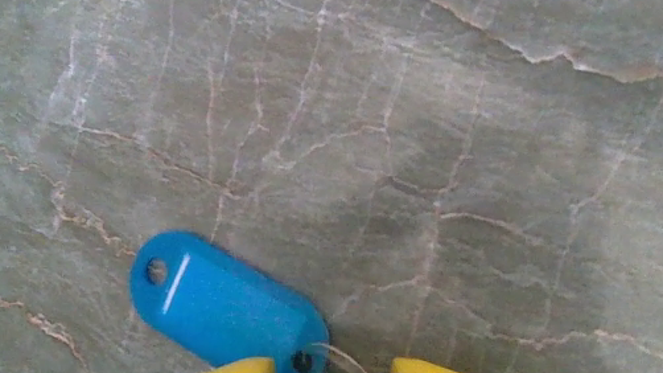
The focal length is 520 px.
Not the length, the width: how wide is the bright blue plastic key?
0.8 inches

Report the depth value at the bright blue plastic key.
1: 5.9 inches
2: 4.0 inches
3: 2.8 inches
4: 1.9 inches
2

